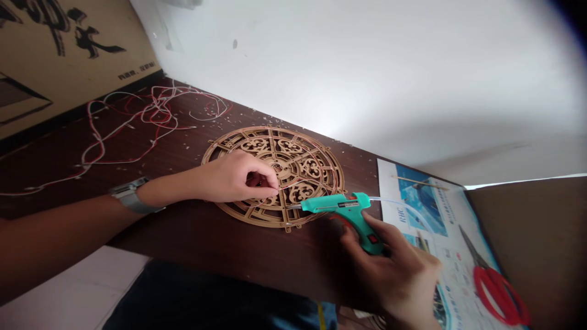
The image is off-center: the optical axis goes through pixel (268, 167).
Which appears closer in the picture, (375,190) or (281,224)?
(281,224)

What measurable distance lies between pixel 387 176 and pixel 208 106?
0.48 meters

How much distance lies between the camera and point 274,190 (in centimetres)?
22.2

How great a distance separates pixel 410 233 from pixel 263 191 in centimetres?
33.7

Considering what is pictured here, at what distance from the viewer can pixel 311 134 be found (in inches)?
14.63

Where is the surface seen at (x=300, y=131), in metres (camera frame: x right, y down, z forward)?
(0.080, -0.118, 0.365)

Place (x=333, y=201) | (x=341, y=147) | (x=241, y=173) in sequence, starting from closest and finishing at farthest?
(x=241, y=173), (x=333, y=201), (x=341, y=147)

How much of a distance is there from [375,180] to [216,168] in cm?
36.2

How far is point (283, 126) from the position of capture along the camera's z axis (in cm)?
35.7

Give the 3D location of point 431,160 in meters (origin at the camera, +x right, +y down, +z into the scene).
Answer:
(0.463, -0.024, 0.420)

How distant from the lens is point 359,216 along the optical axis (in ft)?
0.71

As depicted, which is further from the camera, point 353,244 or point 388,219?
point 388,219

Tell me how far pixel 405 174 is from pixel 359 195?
28.4 cm

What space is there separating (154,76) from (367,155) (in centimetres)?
56.1

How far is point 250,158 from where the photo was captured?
184mm

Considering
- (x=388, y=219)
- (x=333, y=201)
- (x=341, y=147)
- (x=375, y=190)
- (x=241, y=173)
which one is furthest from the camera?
(x=341, y=147)

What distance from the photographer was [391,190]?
348mm

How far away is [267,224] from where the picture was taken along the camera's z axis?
0.23 m

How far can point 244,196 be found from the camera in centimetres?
18.4

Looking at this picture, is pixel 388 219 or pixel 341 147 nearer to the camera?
pixel 388 219

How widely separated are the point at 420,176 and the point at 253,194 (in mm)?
492

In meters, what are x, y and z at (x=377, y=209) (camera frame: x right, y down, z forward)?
(0.227, 0.116, 0.307)

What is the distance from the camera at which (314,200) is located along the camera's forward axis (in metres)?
0.23
